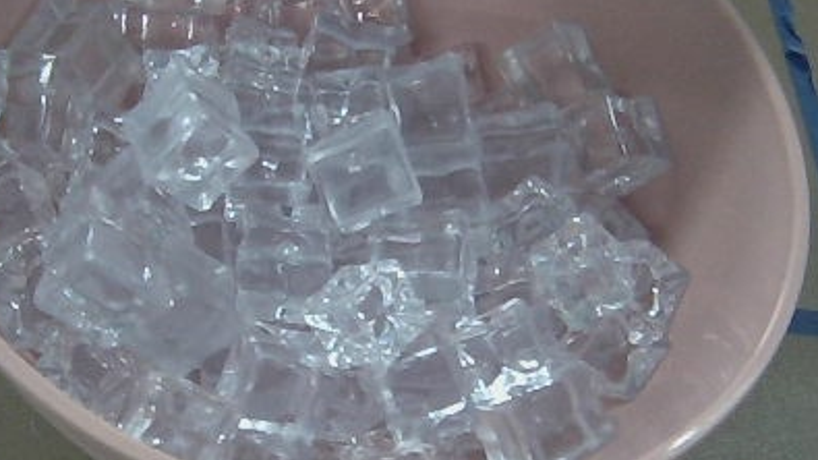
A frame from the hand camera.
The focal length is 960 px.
the ice @ x=357, y=164 width across (mm) = 23
